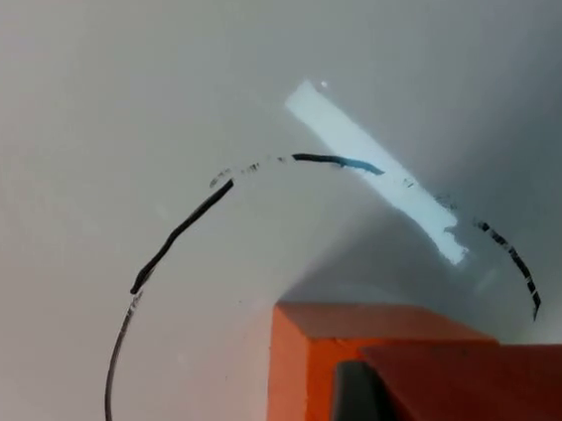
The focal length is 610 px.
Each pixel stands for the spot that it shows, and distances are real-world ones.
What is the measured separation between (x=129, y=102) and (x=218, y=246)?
5.2 centimetres

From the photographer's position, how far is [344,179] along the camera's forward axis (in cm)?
19.8

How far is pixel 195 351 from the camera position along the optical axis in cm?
19.1

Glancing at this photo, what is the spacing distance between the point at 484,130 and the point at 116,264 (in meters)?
0.127

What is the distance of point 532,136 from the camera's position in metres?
0.210

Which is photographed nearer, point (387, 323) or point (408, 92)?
point (387, 323)

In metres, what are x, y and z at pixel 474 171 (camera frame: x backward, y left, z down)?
(-0.206, -0.065, -0.013)

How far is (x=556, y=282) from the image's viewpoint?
21.2 centimetres

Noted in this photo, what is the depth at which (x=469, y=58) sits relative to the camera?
20.5cm

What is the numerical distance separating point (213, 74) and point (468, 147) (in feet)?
0.285

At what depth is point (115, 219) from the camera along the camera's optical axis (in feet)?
0.614

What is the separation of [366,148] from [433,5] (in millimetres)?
52

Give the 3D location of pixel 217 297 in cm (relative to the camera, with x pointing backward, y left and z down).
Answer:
(-19.2, 2.0, 2.8)

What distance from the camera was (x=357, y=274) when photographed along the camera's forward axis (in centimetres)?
19.9

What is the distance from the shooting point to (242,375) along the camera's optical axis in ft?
0.632

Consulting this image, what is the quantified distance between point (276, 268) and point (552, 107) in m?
0.109

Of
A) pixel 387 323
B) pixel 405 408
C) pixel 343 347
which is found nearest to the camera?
pixel 405 408

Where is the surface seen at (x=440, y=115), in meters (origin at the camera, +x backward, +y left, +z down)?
(-0.203, -0.052, -0.031)

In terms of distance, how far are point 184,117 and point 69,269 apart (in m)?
0.058

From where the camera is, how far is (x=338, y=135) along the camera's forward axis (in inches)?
7.77

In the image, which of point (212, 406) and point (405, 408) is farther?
point (212, 406)

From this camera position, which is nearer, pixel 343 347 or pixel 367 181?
pixel 343 347

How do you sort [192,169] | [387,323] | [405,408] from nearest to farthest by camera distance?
[405,408]
[387,323]
[192,169]
